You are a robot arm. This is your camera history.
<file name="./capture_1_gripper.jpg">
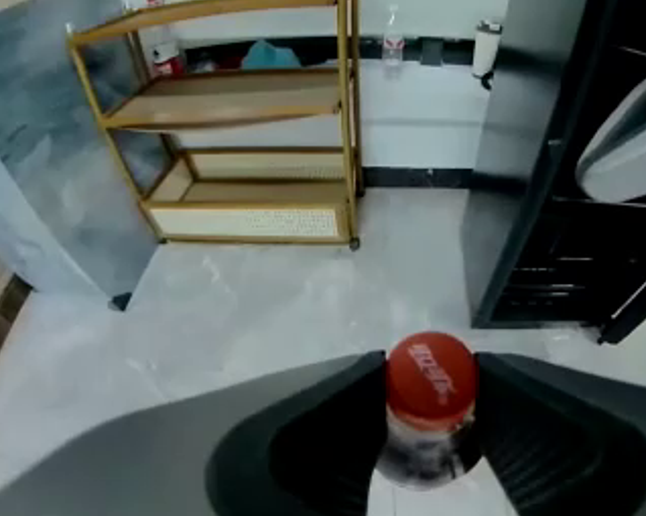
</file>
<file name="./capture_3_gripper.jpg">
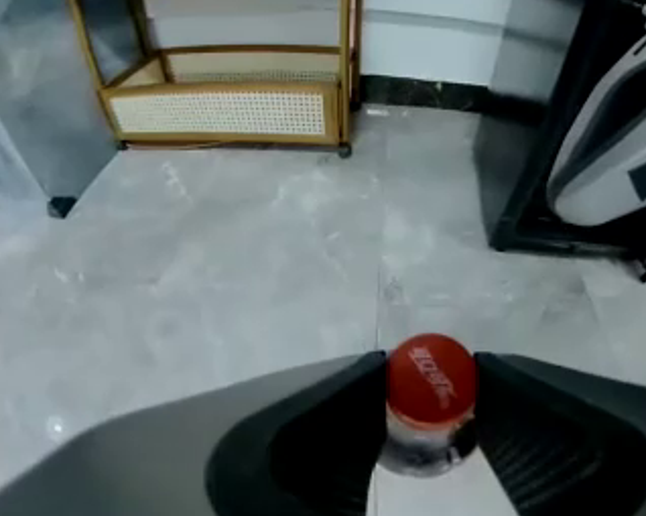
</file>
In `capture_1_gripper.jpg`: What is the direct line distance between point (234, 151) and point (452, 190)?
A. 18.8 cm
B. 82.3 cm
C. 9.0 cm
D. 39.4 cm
B
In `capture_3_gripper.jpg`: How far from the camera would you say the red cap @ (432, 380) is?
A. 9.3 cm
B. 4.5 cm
A
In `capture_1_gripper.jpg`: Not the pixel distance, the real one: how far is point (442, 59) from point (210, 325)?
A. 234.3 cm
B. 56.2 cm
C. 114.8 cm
C
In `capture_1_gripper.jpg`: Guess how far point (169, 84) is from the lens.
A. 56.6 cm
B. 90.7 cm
B
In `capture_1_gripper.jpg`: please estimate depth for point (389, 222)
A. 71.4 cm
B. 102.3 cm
B
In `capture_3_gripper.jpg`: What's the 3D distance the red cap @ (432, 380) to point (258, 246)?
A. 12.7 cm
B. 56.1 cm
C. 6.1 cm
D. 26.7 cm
B
